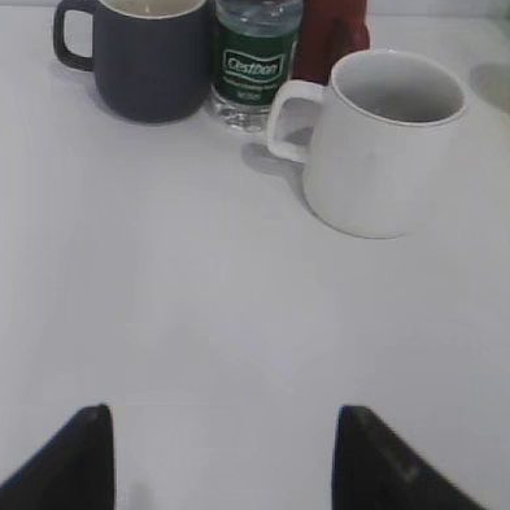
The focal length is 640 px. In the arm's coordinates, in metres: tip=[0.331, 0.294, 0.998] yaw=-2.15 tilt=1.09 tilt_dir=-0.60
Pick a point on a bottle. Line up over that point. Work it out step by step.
Bottle: at (256, 22)
Spot straight below the gripper: below the picture
Error right in the picture ≈ 0.028 m
Error up in the picture ≈ 0.350 m
Picture right, in the arm's axes = (cos(yaw), sin(yaw)) = (cos(-2.15), sin(-2.15)) = (-0.547, -0.837)
Picture up, in the arm's axes = (-sin(yaw), cos(yaw)) = (0.837, -0.547)
Move = error right * picture right + error up * picture up = 0.028 * (-0.547, -0.837) + 0.350 * (0.837, -0.547) = (0.278, -0.215) m
Target = tip + move = (0.331, 0.294) + (0.278, -0.215) = (0.609, 0.079) m
Distance to move = sqrt(0.278^2 + (-0.215)^2) = 0.351 m
Lined up before moving (within 0.02 m)? 0.351 >= 0.02, so no
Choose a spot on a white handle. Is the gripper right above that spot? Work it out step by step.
White handle: at (296, 88)
Spot straight below the gripper: below the picture
Error right in the picture ≈ 0.052 m
Error up in the picture ≈ 0.295 m
Picture right, in the arm's axes = (cos(yaw), sin(yaw)) = (cos(-2.15), sin(-2.15)) = (-0.547, -0.837)
Picture up, in the arm's axes = (-sin(yaw), cos(yaw)) = (0.837, -0.547)
Move = error right * picture right + error up * picture up = 0.052 * (-0.547, -0.837) + 0.295 * (0.837, -0.547) = (0.218, -0.205) m
Target = tip + move = (0.331, 0.294) + (0.218, -0.205) = (0.549, 0.089) m
Distance to move = sqrt(0.218^2 + (-0.205)^2) = 0.299 m
Lined up (within 0.02 m)? 0.299 >= 0.02, so no
